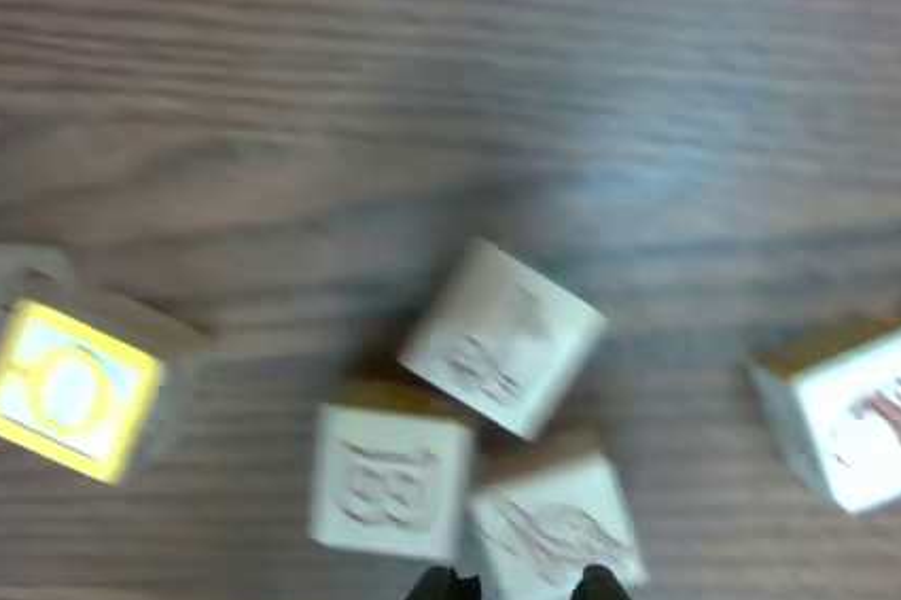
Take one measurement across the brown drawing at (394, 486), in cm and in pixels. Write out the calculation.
Physical size ~ 1.8 cm
Edge pixels: (345, 483), (434, 490)
Size in the image = sqrt((434 - 345)**2 + (490 - 483)**2) = 89 px
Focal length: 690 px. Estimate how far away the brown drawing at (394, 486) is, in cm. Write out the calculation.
Depth = focal length * physical size / size in the image = 690 * 1.8 / 89 = 14.0 cm
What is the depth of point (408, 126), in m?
0.16
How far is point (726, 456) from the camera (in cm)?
17.2
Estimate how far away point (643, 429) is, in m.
0.17
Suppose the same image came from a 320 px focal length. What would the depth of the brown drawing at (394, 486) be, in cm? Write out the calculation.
Depth = focal length * physical size / size in the image = 320 * 1.8 / 89 = 6.5 cm
